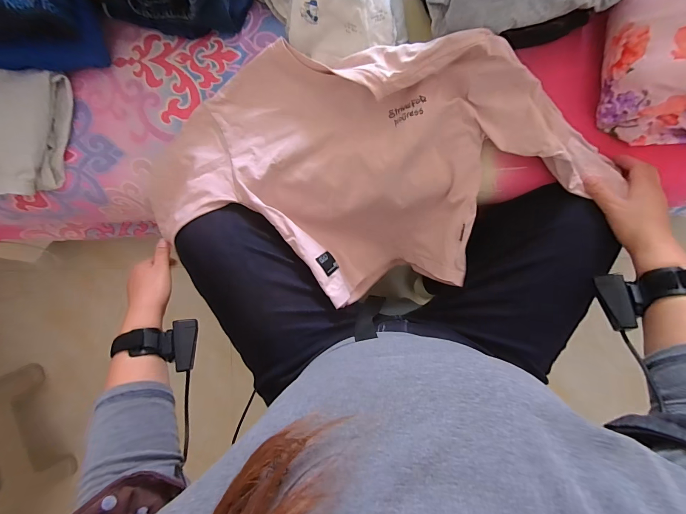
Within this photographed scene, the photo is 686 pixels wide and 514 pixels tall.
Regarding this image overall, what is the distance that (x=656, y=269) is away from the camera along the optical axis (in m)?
0.36

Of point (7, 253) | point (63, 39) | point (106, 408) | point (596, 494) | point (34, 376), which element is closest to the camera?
point (596, 494)

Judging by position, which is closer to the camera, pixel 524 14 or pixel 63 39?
pixel 524 14

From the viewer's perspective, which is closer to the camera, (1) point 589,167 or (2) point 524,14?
(2) point 524,14

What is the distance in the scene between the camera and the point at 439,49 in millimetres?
392

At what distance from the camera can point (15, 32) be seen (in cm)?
41.9

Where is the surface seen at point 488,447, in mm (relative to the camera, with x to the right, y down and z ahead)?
(94, 123, 204)

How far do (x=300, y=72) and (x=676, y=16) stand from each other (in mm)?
449

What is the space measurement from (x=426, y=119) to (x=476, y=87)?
0.249ft

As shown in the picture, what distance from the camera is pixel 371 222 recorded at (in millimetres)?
604

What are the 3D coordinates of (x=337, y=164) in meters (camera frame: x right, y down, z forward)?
(-0.009, -0.143, 0.485)

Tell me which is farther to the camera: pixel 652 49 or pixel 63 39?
pixel 63 39

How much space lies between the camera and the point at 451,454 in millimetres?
204

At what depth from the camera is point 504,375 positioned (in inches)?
9.63

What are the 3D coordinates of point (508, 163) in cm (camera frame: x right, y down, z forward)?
(24.8, -14.1, 47.3)

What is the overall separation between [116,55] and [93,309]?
0.79 meters

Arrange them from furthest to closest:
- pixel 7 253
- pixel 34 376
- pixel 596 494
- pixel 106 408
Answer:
pixel 34 376 > pixel 7 253 > pixel 106 408 > pixel 596 494

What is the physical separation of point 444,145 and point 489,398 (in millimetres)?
368

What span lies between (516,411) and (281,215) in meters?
0.38

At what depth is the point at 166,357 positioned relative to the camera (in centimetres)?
42.3

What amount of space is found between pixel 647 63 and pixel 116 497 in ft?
2.26

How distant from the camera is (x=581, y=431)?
0.21 metres

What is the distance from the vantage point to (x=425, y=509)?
0.592 ft
